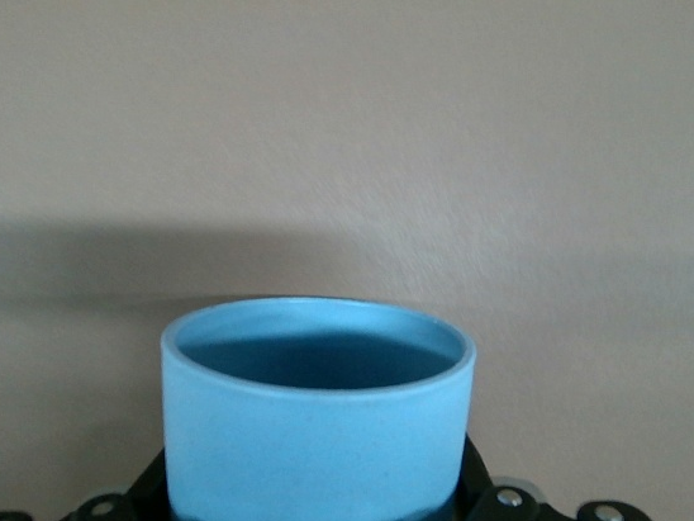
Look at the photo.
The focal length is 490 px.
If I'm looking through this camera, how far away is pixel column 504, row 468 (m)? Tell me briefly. Pixel column 504, row 468 sits about 0.182m away.
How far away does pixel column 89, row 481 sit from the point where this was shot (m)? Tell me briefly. Close to 0.167m.
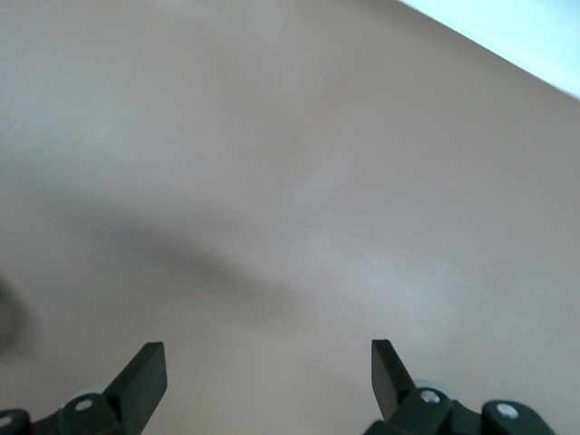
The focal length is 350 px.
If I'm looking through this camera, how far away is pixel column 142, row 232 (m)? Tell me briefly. Pixel column 142, row 232 sits about 0.319m away.
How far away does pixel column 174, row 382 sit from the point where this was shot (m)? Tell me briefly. Close to 0.306m.
